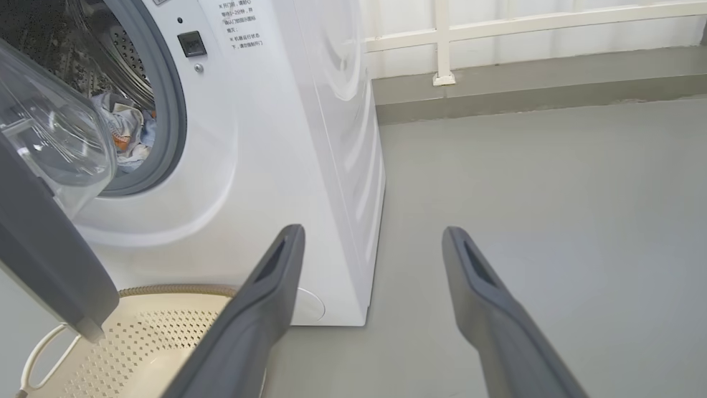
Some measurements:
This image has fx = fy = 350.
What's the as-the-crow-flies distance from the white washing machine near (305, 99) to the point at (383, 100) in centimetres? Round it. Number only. 71
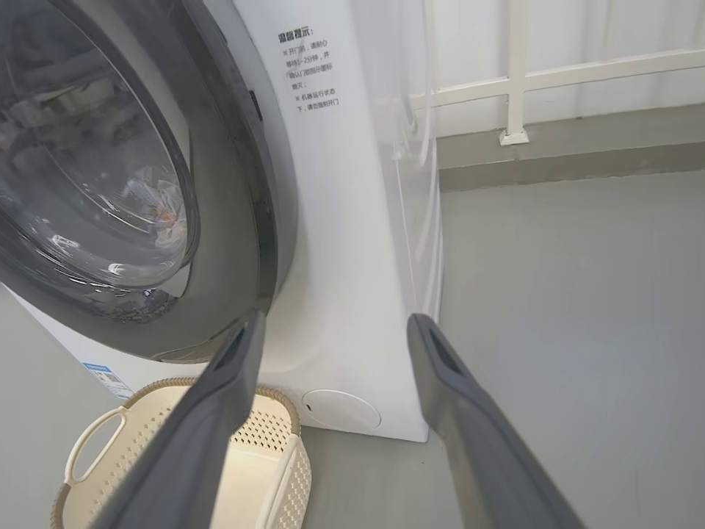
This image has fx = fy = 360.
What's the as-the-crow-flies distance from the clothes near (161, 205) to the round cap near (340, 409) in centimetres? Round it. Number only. 32
